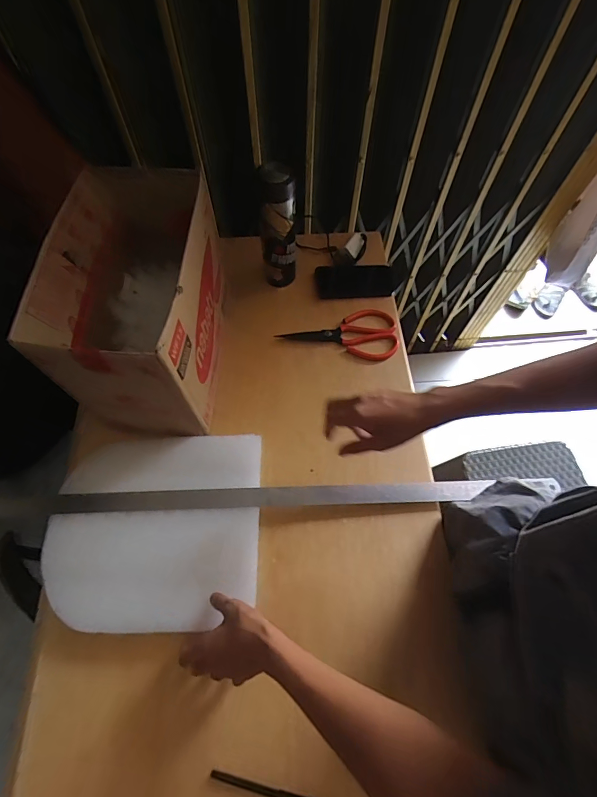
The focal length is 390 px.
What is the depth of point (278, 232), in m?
0.676
